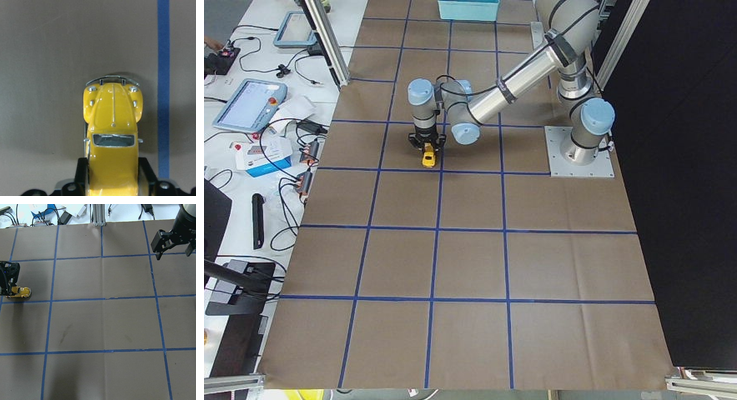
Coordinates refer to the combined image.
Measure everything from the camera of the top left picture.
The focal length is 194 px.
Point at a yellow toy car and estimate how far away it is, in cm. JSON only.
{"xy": [112, 138], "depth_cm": 13.7}
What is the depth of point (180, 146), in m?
0.18
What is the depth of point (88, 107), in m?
0.16
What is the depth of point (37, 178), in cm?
18.4
